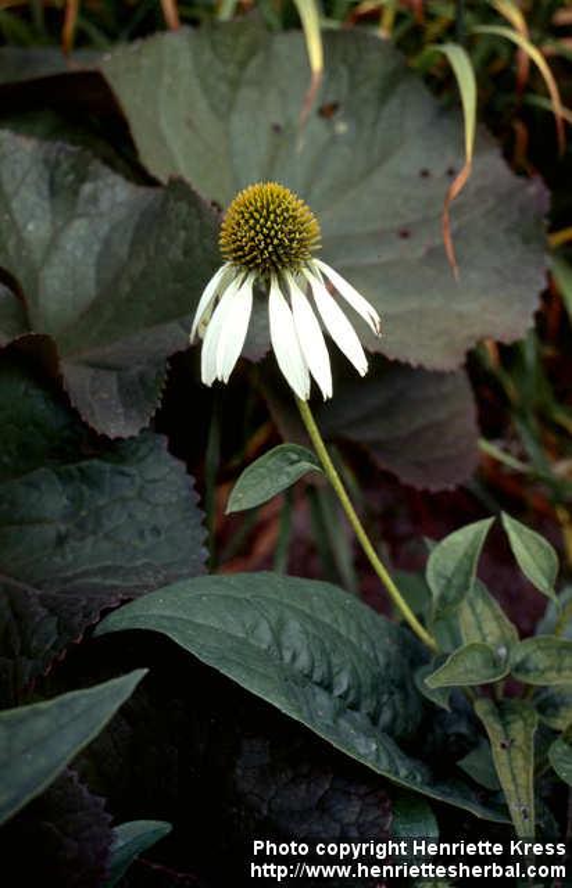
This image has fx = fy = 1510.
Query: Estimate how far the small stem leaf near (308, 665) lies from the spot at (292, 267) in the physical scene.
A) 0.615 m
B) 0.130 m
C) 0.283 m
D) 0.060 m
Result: B) 0.130 m
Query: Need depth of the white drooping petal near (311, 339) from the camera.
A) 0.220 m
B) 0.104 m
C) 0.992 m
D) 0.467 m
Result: D) 0.467 m
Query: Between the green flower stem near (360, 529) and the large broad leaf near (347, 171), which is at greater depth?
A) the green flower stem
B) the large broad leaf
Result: B) the large broad leaf
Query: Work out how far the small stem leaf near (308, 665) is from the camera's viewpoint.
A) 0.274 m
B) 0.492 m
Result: B) 0.492 m
